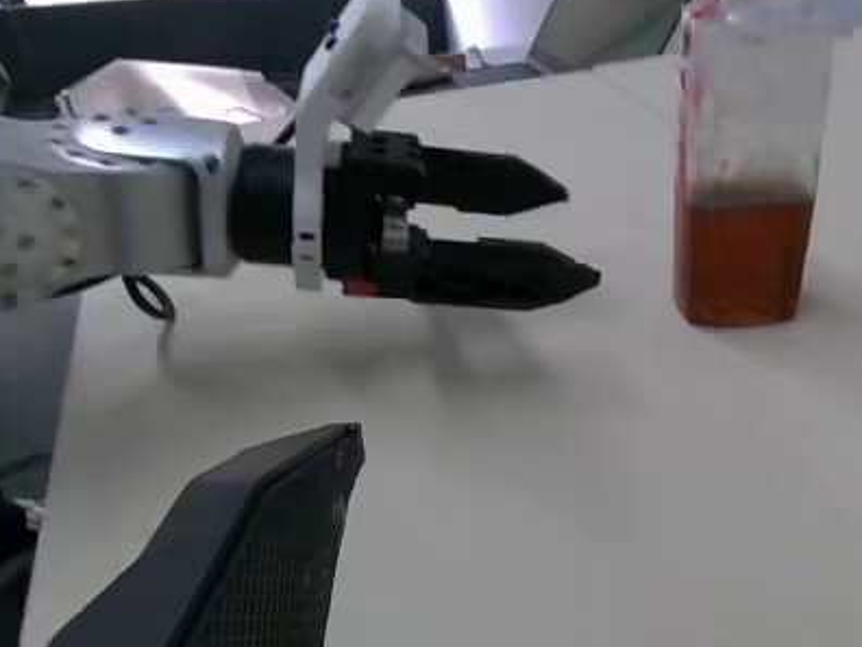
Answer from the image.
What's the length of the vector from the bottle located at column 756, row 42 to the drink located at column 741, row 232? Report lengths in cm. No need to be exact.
Approximately 8 cm
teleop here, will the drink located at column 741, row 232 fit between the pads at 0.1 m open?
Yes
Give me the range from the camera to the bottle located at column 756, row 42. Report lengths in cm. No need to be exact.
Approximately 34 cm
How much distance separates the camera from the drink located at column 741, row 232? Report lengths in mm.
Approximately 389 mm
